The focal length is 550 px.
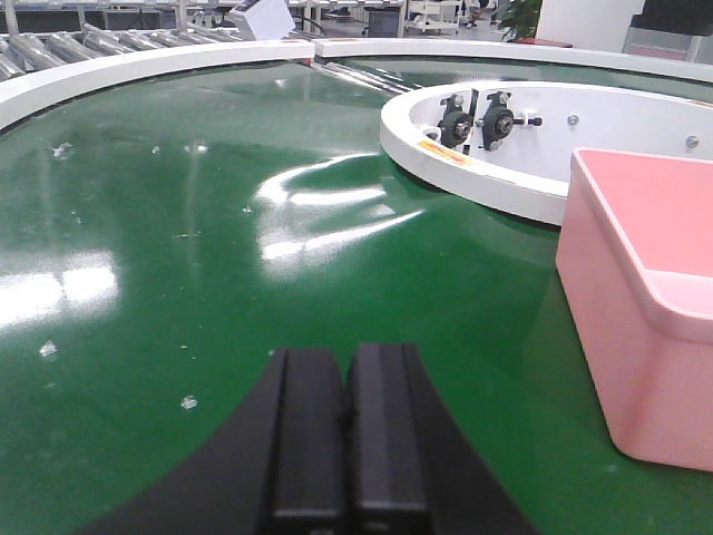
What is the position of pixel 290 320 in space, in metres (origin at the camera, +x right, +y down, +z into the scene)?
(-0.039, 0.054, 0.395)

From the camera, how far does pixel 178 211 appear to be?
0.546 m

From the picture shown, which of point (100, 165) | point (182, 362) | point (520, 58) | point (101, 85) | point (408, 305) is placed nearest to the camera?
point (182, 362)

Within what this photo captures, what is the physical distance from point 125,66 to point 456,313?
83.6 cm

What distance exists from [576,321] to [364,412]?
34.9cm

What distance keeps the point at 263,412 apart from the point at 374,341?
0.283 m

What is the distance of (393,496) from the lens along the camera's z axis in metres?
0.077

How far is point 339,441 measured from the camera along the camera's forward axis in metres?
0.092

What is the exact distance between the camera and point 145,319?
15.17 inches

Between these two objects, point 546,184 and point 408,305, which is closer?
point 408,305

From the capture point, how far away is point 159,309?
396 mm

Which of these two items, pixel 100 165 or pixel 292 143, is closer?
pixel 100 165

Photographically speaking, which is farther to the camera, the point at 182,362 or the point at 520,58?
the point at 520,58

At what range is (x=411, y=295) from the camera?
432 millimetres

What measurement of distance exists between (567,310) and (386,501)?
0.388 metres

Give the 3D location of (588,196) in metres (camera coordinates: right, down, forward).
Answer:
(0.173, -0.034, 0.392)

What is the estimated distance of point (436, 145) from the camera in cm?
64.6

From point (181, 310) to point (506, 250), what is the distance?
0.289 metres

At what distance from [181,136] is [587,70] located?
3.663ft

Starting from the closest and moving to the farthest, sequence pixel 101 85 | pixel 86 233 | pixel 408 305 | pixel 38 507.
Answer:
pixel 38 507, pixel 408 305, pixel 86 233, pixel 101 85

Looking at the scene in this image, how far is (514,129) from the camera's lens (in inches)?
40.63

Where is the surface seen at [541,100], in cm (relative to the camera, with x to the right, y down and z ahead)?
(36.5, -26.5, 102.2)

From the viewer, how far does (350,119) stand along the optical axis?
2.894ft
